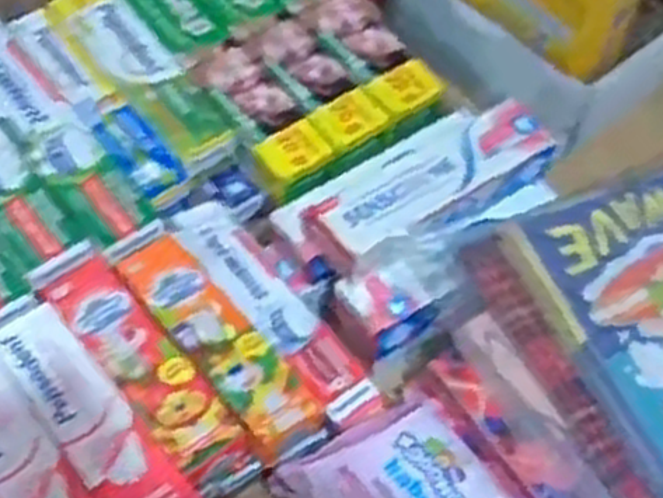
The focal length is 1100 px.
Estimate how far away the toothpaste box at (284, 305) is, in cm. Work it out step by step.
Opposite edges: (189, 208), (365, 418)
Actual span ≈ 17.4 cm
Span in the image = √((365 − 189)² + (418 − 208)²) = 274 px
Depth = focal length × actual span ÷ span in the image = 1100 × 17.4 ÷ 274 = 69.9 cm
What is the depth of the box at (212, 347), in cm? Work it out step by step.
Opposite edges: (137, 232), (304, 439)
Actual span ≈ 16.3 cm
Span in the image = √((304 − 137)² + (439 − 232)²) = 266 px
Depth = focal length × actual span ÷ span in the image = 1100 × 16.3 ÷ 266 = 67.4 cm
